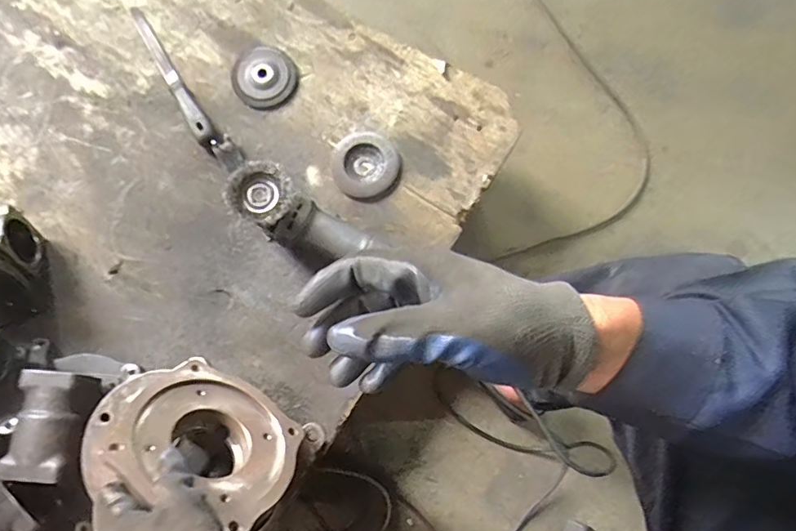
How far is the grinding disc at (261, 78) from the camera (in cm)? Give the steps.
Opposite edges: (231, 78), (299, 78)
Actual size ≈ 9.9 cm
Size in pixels = 299 - 231 = 68 px
Focal length ≈ 510 px
Distance from the camera = focal length * actual size / size in pixels = 510 * 9.9 / 68 = 74.2 cm
